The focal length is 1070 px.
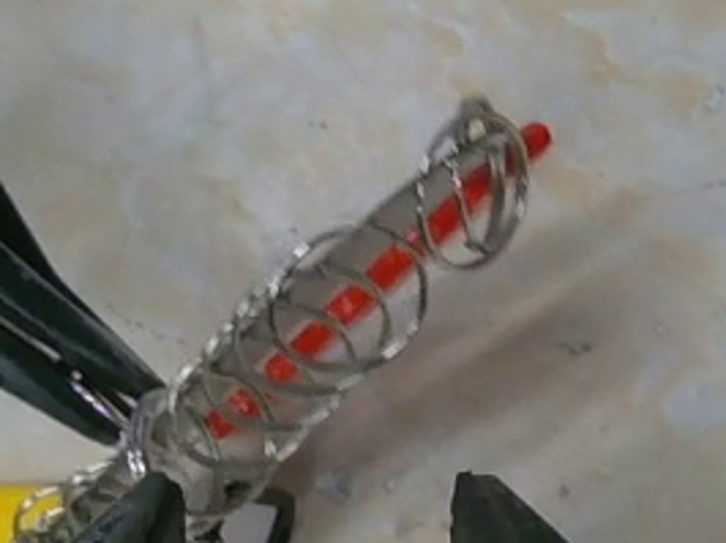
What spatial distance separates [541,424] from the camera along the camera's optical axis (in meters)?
0.248

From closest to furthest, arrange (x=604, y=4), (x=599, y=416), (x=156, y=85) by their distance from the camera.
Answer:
(x=599, y=416) → (x=604, y=4) → (x=156, y=85)

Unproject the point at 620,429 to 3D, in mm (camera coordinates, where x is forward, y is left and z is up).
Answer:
(243, -59, -36)

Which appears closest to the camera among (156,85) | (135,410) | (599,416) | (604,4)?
(135,410)

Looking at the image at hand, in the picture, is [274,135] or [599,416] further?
[274,135]

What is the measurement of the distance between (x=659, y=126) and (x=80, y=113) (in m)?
0.155

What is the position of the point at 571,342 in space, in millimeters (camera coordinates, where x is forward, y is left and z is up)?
(251, -49, -17)

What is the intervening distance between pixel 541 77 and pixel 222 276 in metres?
0.095

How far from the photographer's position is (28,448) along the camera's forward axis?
0.276 metres

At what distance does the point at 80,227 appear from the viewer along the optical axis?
29.0cm

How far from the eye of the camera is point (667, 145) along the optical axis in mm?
259

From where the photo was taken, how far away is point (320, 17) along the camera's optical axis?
0.289 meters

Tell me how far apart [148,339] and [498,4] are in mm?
124

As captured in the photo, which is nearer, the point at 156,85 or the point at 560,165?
the point at 560,165

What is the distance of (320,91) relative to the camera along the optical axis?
0.284 m

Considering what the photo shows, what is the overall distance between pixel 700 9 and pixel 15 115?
0.608ft

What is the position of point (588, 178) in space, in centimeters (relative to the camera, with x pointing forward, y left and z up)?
(26.1, -5.4, 2.2)

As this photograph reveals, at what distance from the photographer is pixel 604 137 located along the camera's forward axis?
263 mm

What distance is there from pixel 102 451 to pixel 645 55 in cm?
16.8

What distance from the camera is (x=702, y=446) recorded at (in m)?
0.239

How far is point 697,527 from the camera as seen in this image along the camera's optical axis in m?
0.234

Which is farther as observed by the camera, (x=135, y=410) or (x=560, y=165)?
(x=560, y=165)

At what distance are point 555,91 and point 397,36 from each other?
0.145 feet
